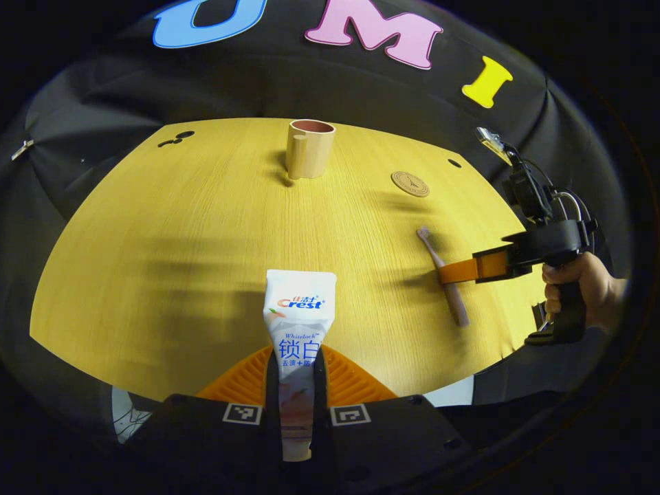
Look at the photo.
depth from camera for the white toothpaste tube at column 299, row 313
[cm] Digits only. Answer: 12.4
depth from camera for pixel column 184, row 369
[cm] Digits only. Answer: 15.0
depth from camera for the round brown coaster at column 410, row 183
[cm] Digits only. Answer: 43.4
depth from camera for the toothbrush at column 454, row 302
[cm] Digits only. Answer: 27.4
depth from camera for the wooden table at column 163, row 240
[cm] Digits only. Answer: 23.2
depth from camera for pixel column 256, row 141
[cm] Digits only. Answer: 43.0
